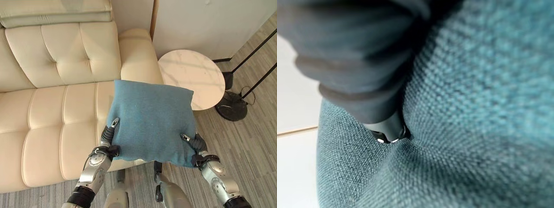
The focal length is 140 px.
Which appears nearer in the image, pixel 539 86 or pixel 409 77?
pixel 539 86

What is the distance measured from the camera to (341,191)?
0.099 m

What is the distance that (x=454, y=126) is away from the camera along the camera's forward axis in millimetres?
65

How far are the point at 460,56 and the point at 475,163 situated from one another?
0.047m

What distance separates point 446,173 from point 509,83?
4.8 cm

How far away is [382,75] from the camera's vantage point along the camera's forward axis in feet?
0.202

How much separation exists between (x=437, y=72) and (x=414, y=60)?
0.048ft

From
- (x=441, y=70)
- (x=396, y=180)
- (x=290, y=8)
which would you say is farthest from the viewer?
(x=396, y=180)

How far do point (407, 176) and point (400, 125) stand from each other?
3.0cm

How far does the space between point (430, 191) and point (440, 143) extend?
0.024 m

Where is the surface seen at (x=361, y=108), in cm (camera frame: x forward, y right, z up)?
(7.4, -2.6, 0.1)

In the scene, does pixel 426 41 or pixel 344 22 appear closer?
pixel 344 22

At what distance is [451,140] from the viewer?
6.8cm

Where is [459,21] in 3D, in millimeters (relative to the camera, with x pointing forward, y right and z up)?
(53, 19, 35)

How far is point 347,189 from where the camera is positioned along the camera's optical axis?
0.098 metres

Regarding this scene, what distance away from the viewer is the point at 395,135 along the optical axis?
0.092m

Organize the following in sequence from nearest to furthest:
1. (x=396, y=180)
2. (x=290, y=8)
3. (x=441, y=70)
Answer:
(x=290, y=8), (x=441, y=70), (x=396, y=180)

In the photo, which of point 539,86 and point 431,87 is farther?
point 431,87

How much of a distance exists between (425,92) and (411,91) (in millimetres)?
11

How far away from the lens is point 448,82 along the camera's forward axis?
0.061m

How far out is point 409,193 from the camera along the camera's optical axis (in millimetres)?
73

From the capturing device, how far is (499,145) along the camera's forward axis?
5.6 cm

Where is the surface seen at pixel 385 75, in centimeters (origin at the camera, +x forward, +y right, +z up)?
(6.3, -1.1, 1.6)
